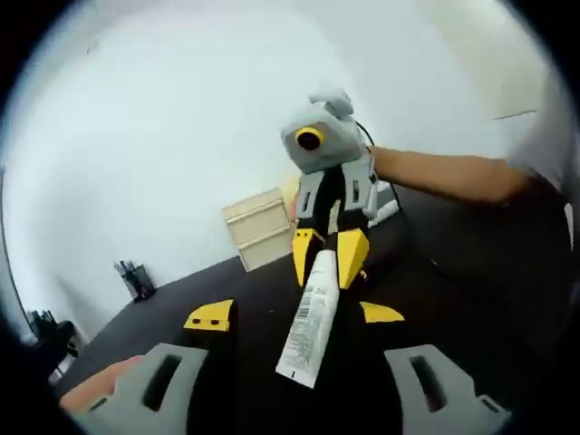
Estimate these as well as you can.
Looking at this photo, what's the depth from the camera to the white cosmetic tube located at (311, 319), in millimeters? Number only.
115
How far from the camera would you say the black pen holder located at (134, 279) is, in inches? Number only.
16.6
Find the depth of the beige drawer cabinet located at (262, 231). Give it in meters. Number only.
0.409
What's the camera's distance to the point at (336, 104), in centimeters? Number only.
16.0
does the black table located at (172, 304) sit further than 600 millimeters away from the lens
no
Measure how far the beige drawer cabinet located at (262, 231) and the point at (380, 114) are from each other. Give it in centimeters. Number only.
68.9
